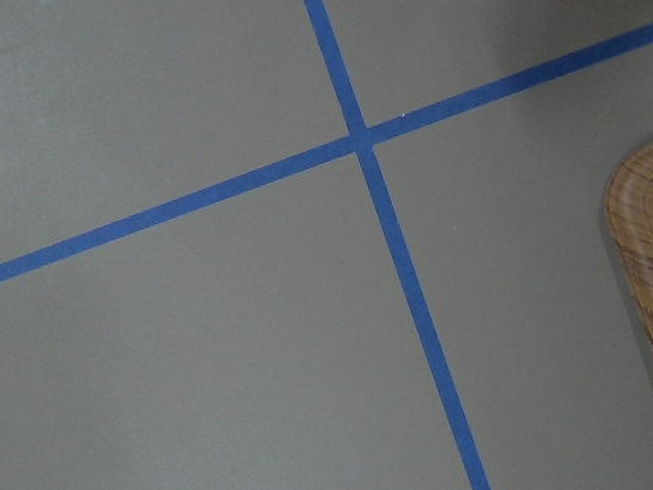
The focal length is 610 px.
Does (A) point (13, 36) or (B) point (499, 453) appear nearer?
(B) point (499, 453)

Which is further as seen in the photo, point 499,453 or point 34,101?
point 34,101

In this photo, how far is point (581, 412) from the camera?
331 mm

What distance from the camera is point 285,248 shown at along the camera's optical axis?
349mm

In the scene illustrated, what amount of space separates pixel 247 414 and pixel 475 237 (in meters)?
0.17

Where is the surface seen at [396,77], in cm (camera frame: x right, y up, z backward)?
(3.9, 9.2, -34.0)

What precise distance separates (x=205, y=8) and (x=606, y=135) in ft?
0.76

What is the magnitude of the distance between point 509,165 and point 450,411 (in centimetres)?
14.0

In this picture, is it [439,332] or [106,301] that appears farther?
[106,301]

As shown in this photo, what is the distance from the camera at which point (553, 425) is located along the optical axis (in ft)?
1.09

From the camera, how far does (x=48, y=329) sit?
0.37m

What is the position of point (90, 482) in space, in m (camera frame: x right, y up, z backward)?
(-0.141, -0.142, -0.364)

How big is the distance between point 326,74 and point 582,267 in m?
0.18

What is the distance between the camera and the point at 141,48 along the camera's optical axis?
1.170 feet

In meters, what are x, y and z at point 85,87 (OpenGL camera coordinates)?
(-0.139, 0.090, -0.361)

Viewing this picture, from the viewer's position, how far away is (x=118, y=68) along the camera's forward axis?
0.36 metres

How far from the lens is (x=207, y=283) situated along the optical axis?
35.4 centimetres

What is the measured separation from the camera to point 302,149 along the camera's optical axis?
34.7 centimetres

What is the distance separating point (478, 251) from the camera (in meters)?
0.34

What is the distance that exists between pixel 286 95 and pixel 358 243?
0.301 ft

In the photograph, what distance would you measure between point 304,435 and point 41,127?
235 millimetres
